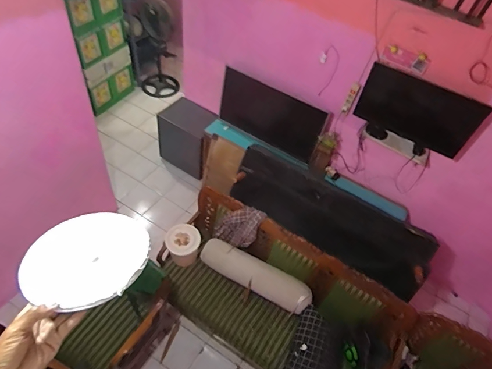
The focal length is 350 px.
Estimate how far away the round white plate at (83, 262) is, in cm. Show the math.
Edge pixels: (19, 288), (149, 236)
Physical span ≈ 21.4 cm
Span in pixels = √((149 − 19)² + (288 − 236)²) = 140 px
Distance = focal length × physical span ÷ span in pixels = 350 × 21.4 ÷ 140 = 53.5 cm
